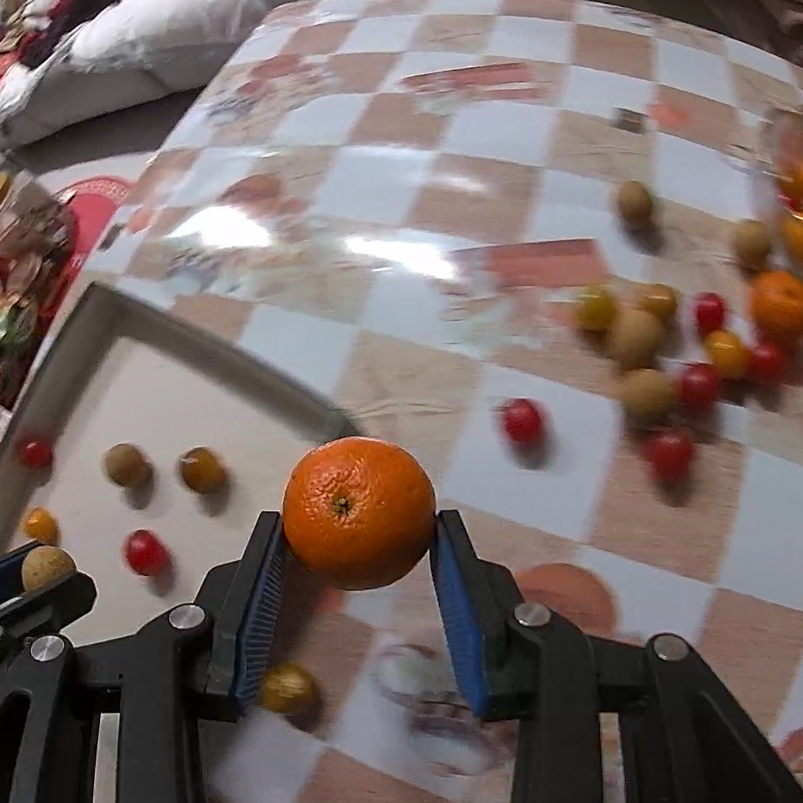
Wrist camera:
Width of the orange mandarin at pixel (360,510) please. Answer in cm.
3.7 centimetres

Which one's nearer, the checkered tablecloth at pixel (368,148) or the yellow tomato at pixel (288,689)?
the yellow tomato

